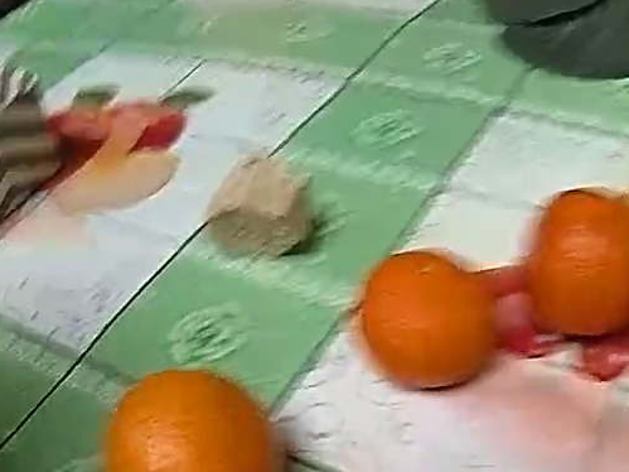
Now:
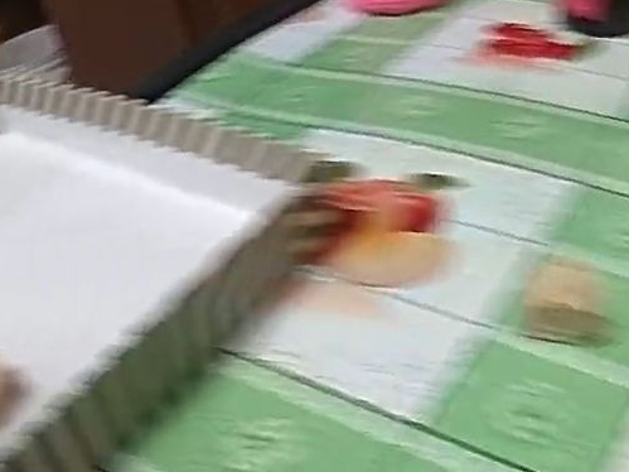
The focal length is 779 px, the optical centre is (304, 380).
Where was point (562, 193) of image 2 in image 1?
[327, 95]
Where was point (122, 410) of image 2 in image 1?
out of view
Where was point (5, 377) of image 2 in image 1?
out of view
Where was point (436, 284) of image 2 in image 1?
[148, 201]
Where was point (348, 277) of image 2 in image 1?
[64, 202]
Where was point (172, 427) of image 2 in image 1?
out of view
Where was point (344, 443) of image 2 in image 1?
[5, 381]
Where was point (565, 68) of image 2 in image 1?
out of view
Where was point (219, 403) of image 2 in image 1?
out of view
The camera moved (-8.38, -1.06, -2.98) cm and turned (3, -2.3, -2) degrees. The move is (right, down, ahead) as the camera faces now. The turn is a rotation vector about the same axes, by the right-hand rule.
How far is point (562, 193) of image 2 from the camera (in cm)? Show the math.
In image 1: (327, 95)
Lens distortion: too large to triangulate
Depth: about 29.6 cm
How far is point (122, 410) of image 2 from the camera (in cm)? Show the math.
In image 1: out of view, so can't triangulate
Depth: about 23.2 cm
